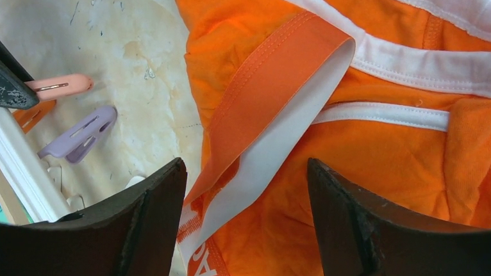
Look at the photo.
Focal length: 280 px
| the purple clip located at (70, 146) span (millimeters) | 57 |
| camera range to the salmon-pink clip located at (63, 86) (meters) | 0.210 |
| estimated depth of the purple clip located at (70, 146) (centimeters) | 21.3 |
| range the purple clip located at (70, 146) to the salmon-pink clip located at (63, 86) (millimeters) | 47 |
